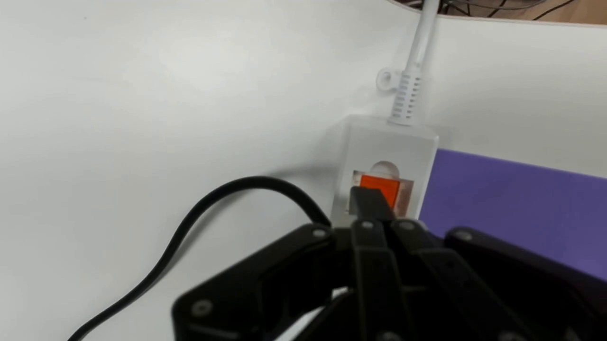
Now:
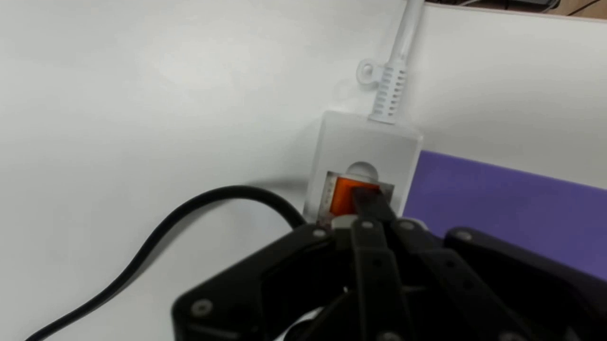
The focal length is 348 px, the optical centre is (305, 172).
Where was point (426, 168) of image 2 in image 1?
[441, 165]
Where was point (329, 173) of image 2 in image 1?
[355, 172]
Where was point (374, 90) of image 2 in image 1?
[393, 94]
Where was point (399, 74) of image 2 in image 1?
[415, 80]
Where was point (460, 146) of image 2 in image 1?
[471, 144]
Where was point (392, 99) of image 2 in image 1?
[409, 103]
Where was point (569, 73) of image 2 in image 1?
[570, 75]
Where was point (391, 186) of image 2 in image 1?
[411, 182]
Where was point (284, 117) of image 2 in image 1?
[309, 121]
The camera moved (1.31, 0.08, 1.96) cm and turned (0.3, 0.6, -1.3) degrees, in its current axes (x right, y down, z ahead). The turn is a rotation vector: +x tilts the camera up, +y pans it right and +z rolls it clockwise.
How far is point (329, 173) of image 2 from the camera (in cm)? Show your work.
Same point in image 1: (355, 172)
Lens distortion: small
With the camera's turn undone = (355, 172) rotated by (-0.3, -0.6, 1.3) degrees = (351, 175)
Parallax in x = 351 - 329 = 22 px
Pixels from centre = 351 - 305 = 46 px
Depth = (focal length × move right - pixels from centre × move ahead) / parallax = (348 × 1.31 - 46 × 1.96) / 22 = (455.88 - 90.16) / 22 = 365.72 / 22 = 16.6 cm
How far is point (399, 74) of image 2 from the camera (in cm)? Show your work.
Same point in image 1: (415, 80)
Lens distortion: small
With the camera's turn undone = (415, 80) rotated by (-0.3, -0.6, 1.3) degrees = (413, 85)
Parallax in x = 413 - 399 = 14 px
Pixels from centre = 413 - 305 = 108 px
Depth = (focal length × move right - pixels from centre × move ahead) / parallax = (348 × 1.31 - 108 × 1.96) / 14 = (455.88 - 211.68) / 14 = 244.2 / 14 = 17.4 cm
